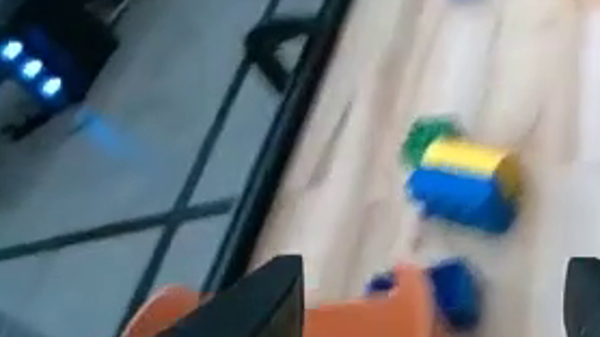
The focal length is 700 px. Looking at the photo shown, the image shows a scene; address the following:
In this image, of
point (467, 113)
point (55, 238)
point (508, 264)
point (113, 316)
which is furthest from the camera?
point (55, 238)

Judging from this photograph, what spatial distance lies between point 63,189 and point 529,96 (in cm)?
278.6

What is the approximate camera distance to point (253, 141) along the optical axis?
2394 mm

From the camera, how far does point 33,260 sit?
275.3cm

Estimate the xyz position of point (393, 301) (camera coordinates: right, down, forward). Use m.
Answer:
(0.049, 0.069, 0.360)

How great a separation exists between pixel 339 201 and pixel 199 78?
8.235 feet

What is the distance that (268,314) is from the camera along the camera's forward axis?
0.269 ft

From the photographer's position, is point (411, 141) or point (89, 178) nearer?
point (411, 141)

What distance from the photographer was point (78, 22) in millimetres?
3610

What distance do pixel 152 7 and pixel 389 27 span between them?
137.34 inches

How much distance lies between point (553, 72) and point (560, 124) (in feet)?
0.176

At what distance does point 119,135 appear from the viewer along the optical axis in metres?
3.057

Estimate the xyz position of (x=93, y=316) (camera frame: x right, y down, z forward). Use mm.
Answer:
(-632, 460, 2252)

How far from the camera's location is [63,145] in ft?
10.972

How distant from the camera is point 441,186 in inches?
16.64

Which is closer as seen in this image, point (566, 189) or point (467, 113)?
point (566, 189)

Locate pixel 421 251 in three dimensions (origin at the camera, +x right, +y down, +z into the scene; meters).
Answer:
(0.079, 0.053, 0.441)

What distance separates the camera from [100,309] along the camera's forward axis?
225.5 centimetres

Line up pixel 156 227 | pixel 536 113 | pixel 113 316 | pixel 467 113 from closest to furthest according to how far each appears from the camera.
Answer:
pixel 536 113
pixel 467 113
pixel 113 316
pixel 156 227

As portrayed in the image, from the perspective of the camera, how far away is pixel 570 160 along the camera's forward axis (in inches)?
16.47

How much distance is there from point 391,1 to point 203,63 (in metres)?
2.436

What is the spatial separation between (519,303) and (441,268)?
0.156 ft

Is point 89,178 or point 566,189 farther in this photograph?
point 89,178
